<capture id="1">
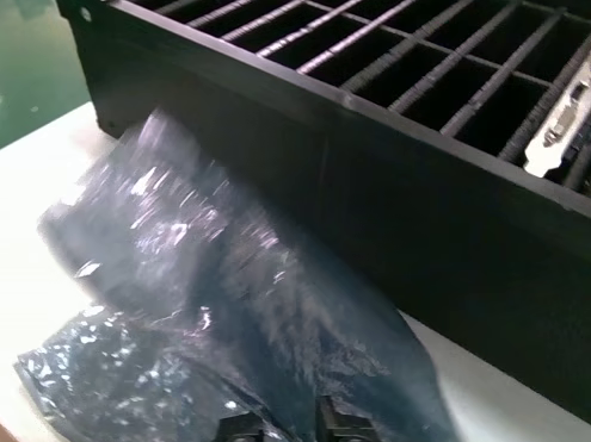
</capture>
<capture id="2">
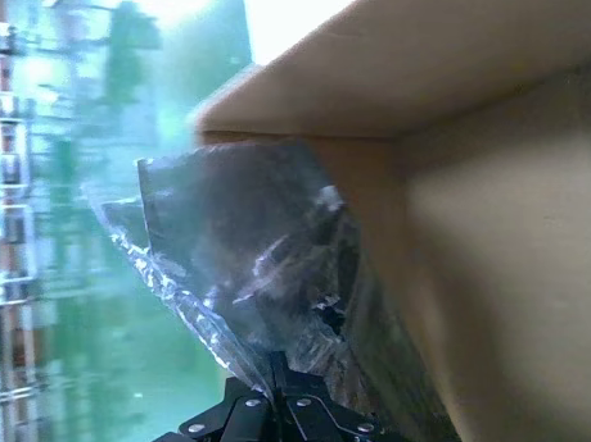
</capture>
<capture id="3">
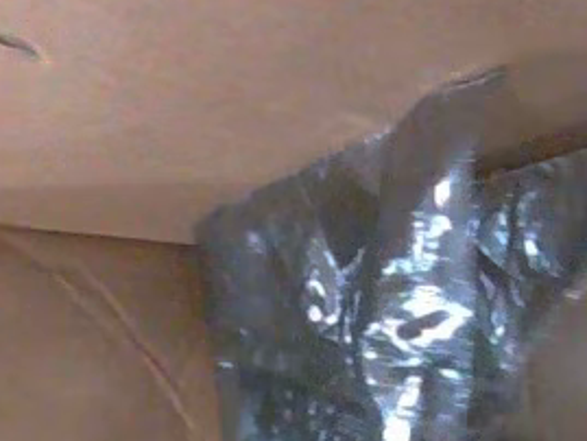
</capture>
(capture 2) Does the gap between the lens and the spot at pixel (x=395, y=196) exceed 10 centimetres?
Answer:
Yes.
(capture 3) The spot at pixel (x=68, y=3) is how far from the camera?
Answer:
Approx. 14.0 centimetres.
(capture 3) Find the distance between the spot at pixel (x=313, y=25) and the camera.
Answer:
Approx. 15.3 centimetres.
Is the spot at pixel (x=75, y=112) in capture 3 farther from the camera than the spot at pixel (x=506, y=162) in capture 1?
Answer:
No.
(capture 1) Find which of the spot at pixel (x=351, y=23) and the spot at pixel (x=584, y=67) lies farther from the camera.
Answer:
The spot at pixel (x=351, y=23).
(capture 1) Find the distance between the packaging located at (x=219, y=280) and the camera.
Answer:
Approx. 34.6 centimetres.
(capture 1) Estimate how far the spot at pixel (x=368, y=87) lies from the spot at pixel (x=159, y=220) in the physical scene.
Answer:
Approx. 20.4 centimetres.
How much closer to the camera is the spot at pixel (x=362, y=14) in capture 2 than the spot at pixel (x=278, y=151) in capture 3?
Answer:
4.6 centimetres.
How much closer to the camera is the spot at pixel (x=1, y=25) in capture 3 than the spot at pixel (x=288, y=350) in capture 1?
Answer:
17.1 centimetres.
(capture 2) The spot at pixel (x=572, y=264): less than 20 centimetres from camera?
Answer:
No.
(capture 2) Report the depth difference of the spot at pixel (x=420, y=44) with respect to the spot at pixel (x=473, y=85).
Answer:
Approx. -6.3 centimetres.
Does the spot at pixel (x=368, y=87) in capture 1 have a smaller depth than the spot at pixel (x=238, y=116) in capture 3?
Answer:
No.
